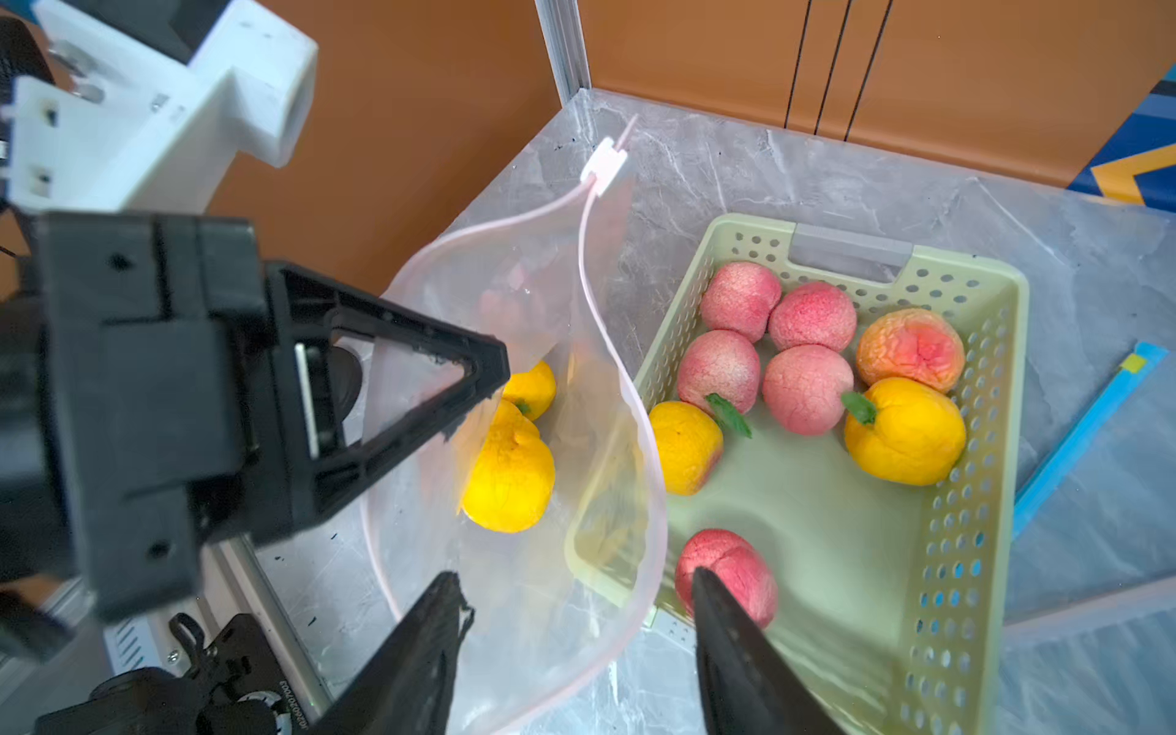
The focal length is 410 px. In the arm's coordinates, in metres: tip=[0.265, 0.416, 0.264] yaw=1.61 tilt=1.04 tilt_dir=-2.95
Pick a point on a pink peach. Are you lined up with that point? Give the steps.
Pink peach: at (732, 554)
Going straight down, the gripper lands at: (660, 622)
Error right in the picture ≈ 0.051 m
Error up in the picture ≈ 0.033 m
Picture right, in the arm's axes = (cos(yaw), sin(yaw)) = (cos(1.61), sin(1.61)) = (-0.039, 0.999)
Picture up, in the arm's axes = (-sin(yaw), cos(yaw)) = (-0.999, -0.039)
Move = error right × picture right + error up × picture up = 0.051 × (-0.039, 0.999) + 0.033 × (-0.999, -0.039) = (-0.035, 0.050) m
Target = tip + move = (0.265, 0.416) + (-0.035, 0.050) = (0.230, 0.466) m
Distance to move = √((-0.035)² + 0.050²) = 0.061 m
Lined up (within 0.02 m)? 0.061 ≥ 0.02, so no
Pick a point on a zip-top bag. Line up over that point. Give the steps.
Zip-top bag: at (547, 636)
Going straight down, the gripper lands at: (660, 622)
Error right in the picture ≈ -0.086 m
Error up in the picture ≈ -0.009 m
Picture right, in the arm's axes = (cos(yaw), sin(yaw)) = (cos(1.61), sin(1.61)) = (-0.039, 0.999)
Picture up, in the arm's axes = (-sin(yaw), cos(yaw)) = (-0.999, -0.039)
Move = error right × picture right + error up × picture up = -0.086 × (-0.039, 0.999) + (-0.009) × (-0.999, -0.039) = (0.012, -0.086) m
Target = tip + move = (0.265, 0.416) + (0.012, -0.086) = (0.277, 0.330) m
Distance to move = √(0.012² + (-0.086)²) = 0.087 m
Lined up to begin with (within 0.02 m)? 0.087 ≥ 0.02, so no
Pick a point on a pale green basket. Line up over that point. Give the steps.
Pale green basket: at (972, 508)
Going straight down, the gripper lands at: (660, 622)
Error right in the picture ≈ 0.185 m
Error up in the picture ≈ 0.053 m
Picture right, in the arm's axes = (cos(yaw), sin(yaw)) = (cos(1.61), sin(1.61)) = (-0.039, 0.999)
Picture up, in the arm's axes = (-sin(yaw), cos(yaw)) = (-0.999, -0.039)
Move = error right × picture right + error up × picture up = 0.185 × (-0.039, 0.999) + 0.053 × (-0.999, -0.039) = (-0.060, 0.183) m
Target = tip + move = (0.265, 0.416) + (-0.060, 0.183) = (0.205, 0.599) m
Distance to move = √((-0.060)² + 0.183²) = 0.193 m
Lined up to begin with (within 0.02 m)? 0.193 ≥ 0.02, so no
